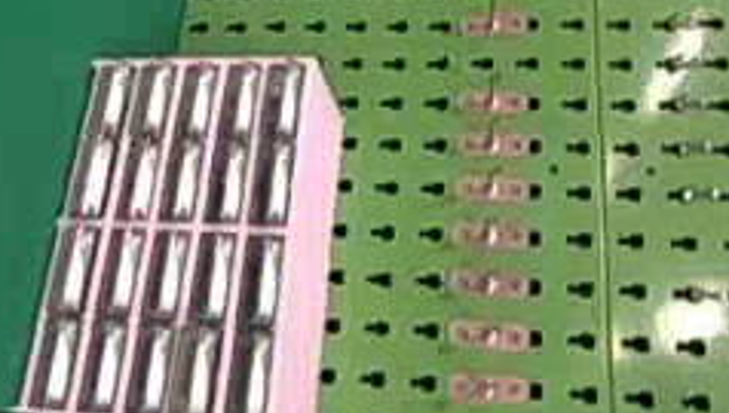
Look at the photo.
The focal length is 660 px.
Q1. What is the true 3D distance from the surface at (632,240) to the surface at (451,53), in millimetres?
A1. Just about 281 millimetres.

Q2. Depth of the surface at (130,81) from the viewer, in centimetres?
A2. Approximately 61.8 centimetres.

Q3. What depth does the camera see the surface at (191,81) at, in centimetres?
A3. The camera is 61.3 centimetres from the surface at (191,81).

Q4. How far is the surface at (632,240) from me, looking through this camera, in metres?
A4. 0.678 metres from the camera.

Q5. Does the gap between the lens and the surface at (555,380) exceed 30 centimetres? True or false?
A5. True.

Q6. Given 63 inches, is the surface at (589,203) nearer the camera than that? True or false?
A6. True.

